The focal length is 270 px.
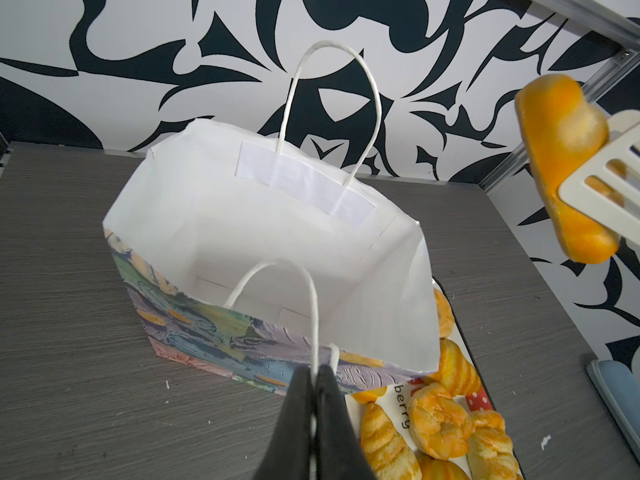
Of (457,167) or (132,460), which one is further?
(457,167)

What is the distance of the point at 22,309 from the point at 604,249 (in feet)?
1.881

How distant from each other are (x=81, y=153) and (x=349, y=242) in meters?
0.510

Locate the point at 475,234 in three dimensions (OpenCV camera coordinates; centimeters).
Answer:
(40.5, -1.5, 71.8)

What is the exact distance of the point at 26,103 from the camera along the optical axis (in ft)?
1.335

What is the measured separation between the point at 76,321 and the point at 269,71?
17.80 inches

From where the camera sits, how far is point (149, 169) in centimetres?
17.6

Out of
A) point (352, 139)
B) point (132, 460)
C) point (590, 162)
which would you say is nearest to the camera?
point (590, 162)

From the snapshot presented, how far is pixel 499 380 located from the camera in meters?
0.509

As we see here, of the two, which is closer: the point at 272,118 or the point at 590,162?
the point at 590,162

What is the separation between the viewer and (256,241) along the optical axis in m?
0.300

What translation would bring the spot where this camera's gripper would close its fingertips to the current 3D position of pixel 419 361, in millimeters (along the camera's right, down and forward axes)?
(68, 26, 84)

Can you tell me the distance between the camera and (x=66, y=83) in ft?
1.309

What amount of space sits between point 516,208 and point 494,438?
65.6 centimetres

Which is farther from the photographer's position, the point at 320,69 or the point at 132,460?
the point at 320,69

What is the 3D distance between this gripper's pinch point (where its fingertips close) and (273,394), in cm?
31.5

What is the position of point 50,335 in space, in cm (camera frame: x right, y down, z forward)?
(-32.7, 10.7, 31.8)

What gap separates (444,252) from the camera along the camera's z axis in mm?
639

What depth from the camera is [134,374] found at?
0.327 metres

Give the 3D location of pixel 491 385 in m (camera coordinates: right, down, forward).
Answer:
(0.303, 0.240, 0.497)

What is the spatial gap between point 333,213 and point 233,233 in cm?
11.4

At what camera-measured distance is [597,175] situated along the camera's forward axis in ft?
0.528

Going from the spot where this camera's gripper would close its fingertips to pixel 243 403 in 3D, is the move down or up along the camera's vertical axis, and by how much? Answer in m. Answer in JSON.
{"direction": "down", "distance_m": 0.150}

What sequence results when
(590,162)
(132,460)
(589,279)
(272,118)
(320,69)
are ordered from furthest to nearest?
(589,279), (272,118), (320,69), (132,460), (590,162)

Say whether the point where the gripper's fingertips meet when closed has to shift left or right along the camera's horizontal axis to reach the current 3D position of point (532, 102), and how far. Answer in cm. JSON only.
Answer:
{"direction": "right", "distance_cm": 12.9}

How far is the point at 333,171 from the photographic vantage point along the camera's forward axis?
240 mm

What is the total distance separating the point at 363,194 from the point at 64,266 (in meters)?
0.416
